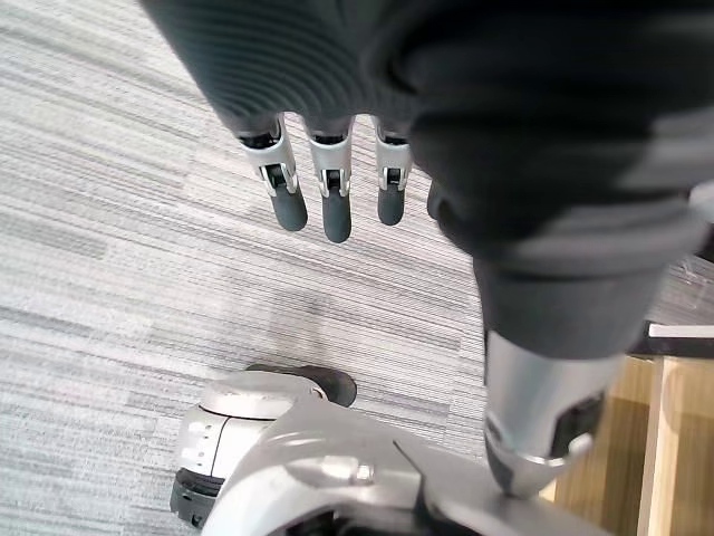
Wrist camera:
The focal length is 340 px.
<question>Roughly how far is the spot at pixel (x=113, y=474) from the spot at pixel (x=444, y=395) in the actual scene? Give it in centimeters. Answer in JSON.</question>
<answer>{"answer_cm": 52.9}</answer>
<question>What's the camera's distance to the spot at pixel (x=523, y=519)? Give it in centimeters. Answer in JSON.</question>
<answer>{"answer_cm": 7.6}</answer>
<question>Next: the spot at pixel (x=225, y=298) or the spot at pixel (x=422, y=504), which is closer to the camera? Answer in JSON.</question>
<answer>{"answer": "spot at pixel (x=422, y=504)"}</answer>
<question>depth of the spot at pixel (x=113, y=474)
Give it in centimeters. Answer in JSON.</question>
<answer>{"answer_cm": 48.0}</answer>
<question>Of the spot at pixel (x=128, y=207) and the spot at pixel (x=444, y=395), which is a longer way from the camera? Answer in JSON.</question>
<answer>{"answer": "spot at pixel (x=444, y=395)"}</answer>
